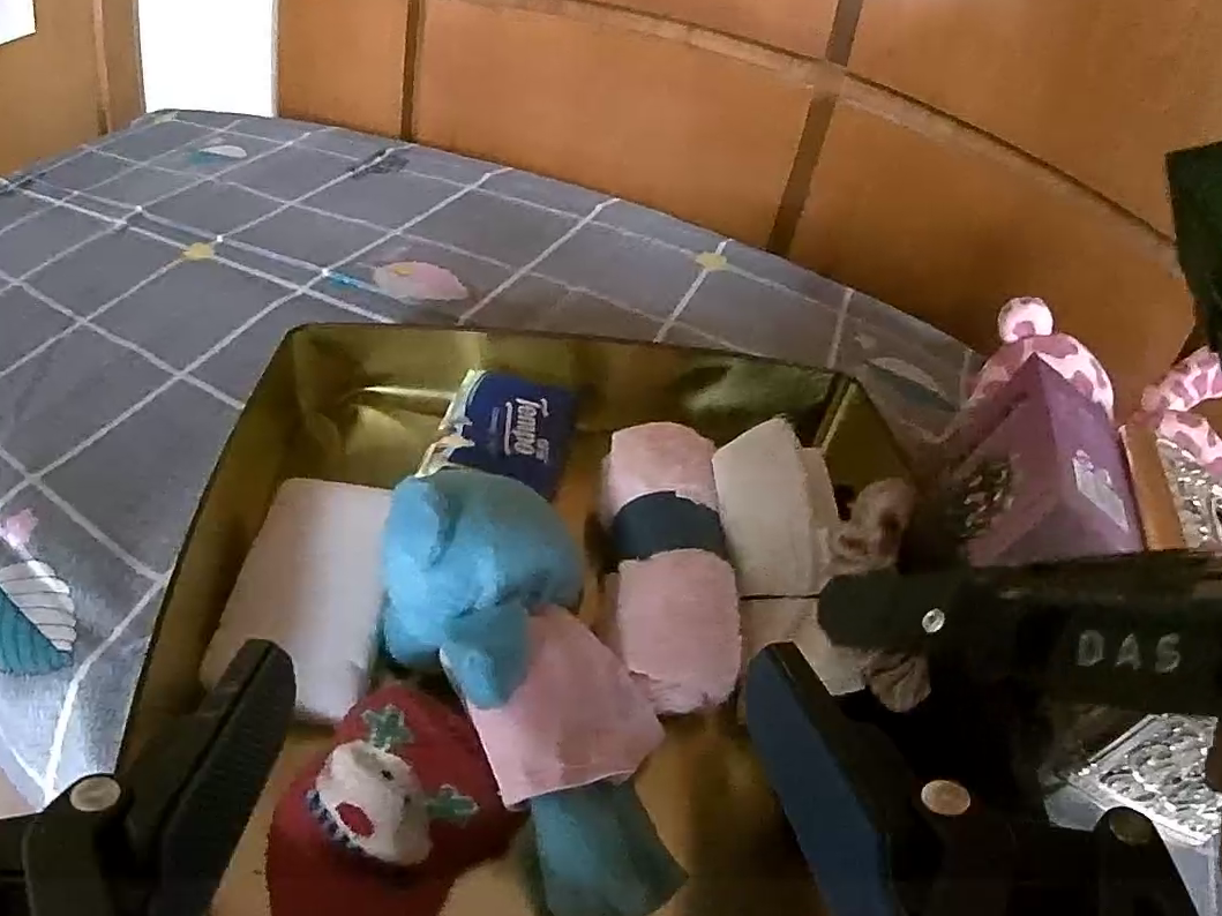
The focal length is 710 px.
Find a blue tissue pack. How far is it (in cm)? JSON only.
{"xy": [517, 425], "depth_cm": 29.7}
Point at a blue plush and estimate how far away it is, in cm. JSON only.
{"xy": [477, 575], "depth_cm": 20.8}
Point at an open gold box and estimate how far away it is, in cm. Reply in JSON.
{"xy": [248, 459], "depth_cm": 27.1}
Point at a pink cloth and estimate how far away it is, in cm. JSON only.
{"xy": [570, 712], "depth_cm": 19.0}
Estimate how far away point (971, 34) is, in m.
0.378
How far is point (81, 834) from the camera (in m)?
0.060
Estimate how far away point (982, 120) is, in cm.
41.1
